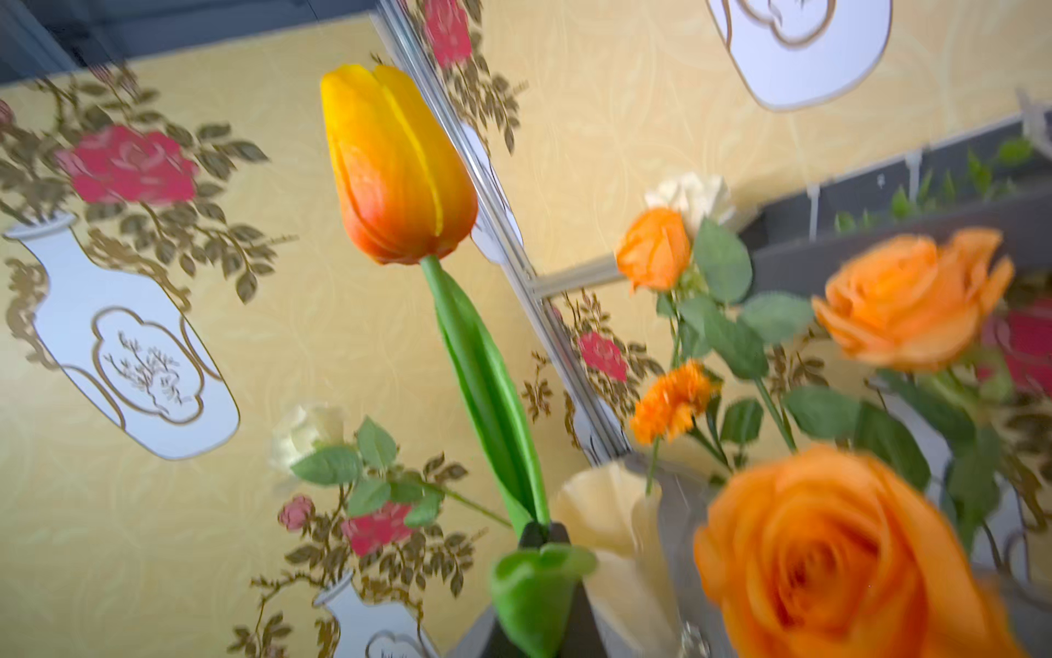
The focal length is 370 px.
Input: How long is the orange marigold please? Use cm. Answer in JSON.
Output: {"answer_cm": 6.6}
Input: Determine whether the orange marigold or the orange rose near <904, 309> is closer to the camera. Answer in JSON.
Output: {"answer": "orange rose"}
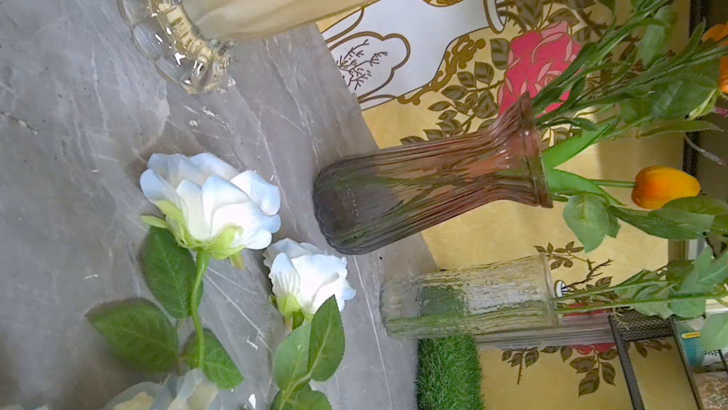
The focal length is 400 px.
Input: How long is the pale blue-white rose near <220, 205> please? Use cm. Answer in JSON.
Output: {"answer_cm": 8.7}
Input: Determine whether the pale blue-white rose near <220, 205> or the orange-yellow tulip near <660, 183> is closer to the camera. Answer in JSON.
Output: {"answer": "pale blue-white rose"}
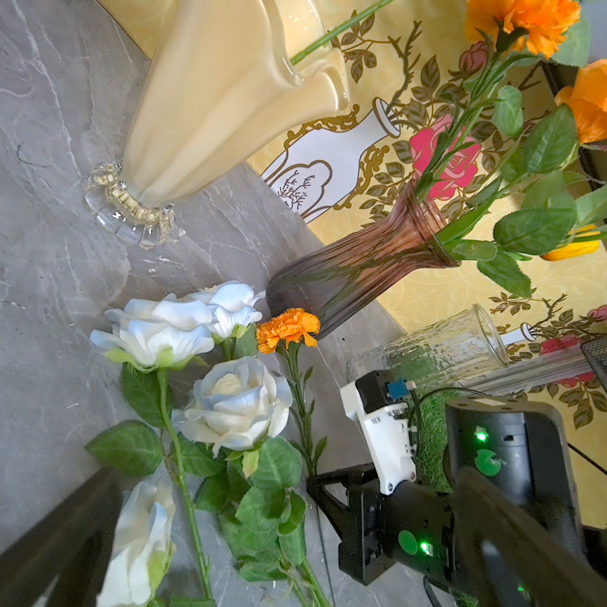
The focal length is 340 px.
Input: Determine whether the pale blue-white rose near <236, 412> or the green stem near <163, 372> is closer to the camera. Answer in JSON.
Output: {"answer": "pale blue-white rose"}
